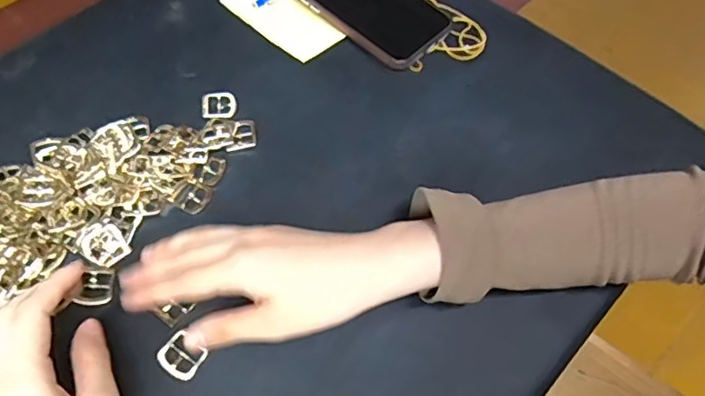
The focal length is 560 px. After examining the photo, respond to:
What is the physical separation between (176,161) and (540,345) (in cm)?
28.3

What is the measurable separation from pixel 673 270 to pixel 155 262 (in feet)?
1.07

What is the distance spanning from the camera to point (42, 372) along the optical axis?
0.26 meters

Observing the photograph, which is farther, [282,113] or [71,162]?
[282,113]

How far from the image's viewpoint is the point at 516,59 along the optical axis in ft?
1.65

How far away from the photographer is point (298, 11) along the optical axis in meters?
0.51

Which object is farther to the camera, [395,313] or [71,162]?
[71,162]

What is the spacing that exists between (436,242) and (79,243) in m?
0.23

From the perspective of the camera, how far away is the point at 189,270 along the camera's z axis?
0.33m

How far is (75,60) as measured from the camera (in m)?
0.47

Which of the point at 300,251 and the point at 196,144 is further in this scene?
the point at 196,144

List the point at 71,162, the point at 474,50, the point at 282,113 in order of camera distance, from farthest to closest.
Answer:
the point at 474,50, the point at 282,113, the point at 71,162

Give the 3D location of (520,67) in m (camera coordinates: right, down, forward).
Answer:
(0.145, -0.114, 0.499)

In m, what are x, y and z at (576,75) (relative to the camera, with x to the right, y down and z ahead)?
(0.193, -0.105, 0.495)

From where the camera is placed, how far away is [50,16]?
155.1cm

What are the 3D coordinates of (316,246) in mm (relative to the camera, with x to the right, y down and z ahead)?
(-22, 29, 336)

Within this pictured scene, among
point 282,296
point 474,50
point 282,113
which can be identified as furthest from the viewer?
point 474,50

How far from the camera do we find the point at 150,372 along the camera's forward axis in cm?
33.8

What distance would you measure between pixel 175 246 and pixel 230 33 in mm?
223

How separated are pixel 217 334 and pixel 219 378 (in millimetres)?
31

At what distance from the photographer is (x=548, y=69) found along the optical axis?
1.639 feet

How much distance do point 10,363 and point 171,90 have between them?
0.26 metres

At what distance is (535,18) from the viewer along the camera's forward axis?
233.1 cm
